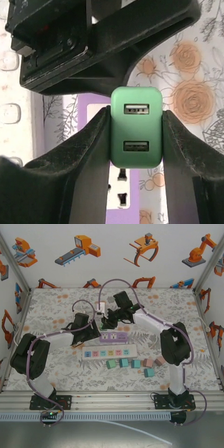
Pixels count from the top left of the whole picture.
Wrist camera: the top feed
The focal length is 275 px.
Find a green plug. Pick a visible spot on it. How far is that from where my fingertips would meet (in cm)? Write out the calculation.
Where the fingertips would meet: pixel (137, 115), depth ≈ 14.9 cm
Green plug: pixel (136, 126), depth ≈ 13.3 cm
Ahead = object depth − fingertip depth = 13.3 − 14.9 = -1.6 cm
Right of the fingertips ≈ 0.0 cm
Down from the fingertips ≈ 0.3 cm
Straight-line distance = √(ahead² + right² + down²) = √((-1.6)² + 0.0² + 0.3²) = 1.6 cm
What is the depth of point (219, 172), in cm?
4.1
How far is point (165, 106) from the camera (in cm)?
25.5
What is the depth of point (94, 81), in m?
0.186
